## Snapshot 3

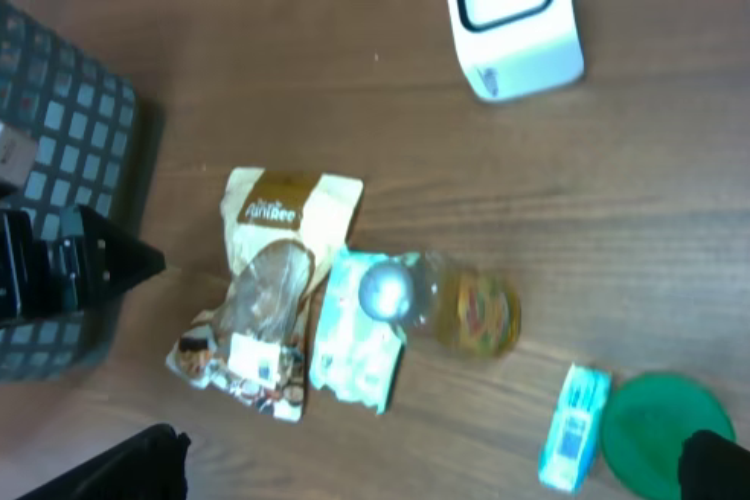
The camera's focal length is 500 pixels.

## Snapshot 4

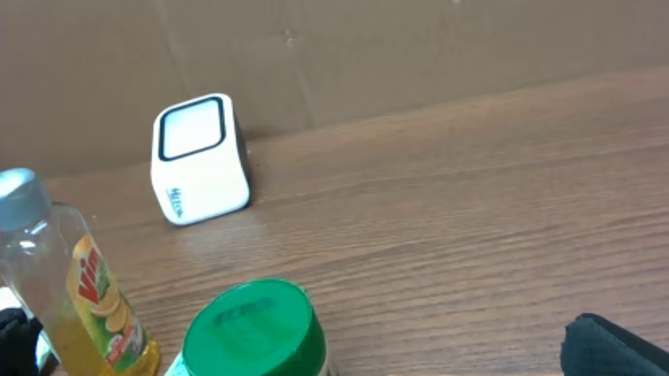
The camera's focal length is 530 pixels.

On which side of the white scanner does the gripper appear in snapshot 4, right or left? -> right
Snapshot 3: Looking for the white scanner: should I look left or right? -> right
